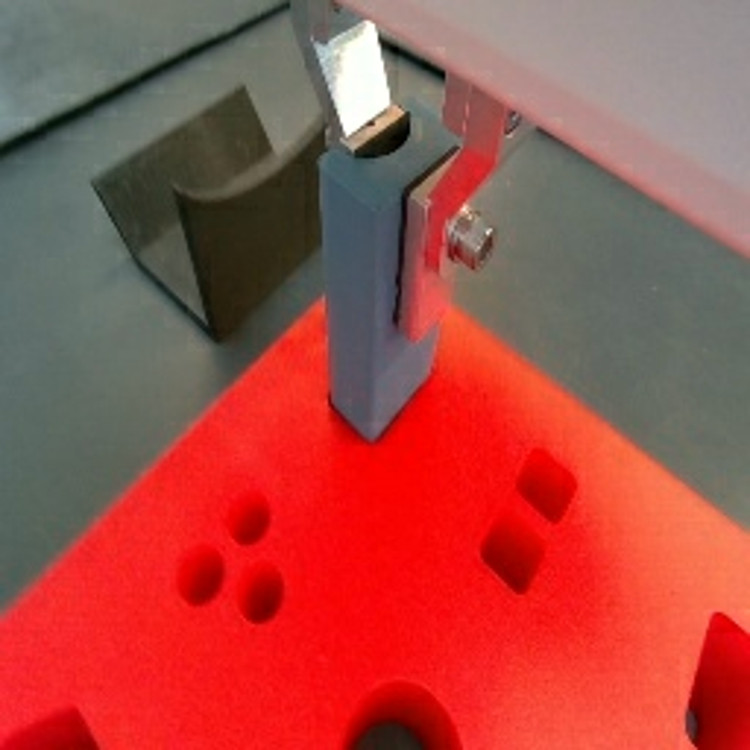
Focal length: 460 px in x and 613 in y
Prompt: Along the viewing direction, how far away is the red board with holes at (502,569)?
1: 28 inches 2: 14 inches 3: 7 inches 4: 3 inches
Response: 3

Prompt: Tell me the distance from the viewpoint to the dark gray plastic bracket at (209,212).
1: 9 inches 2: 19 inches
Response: 1

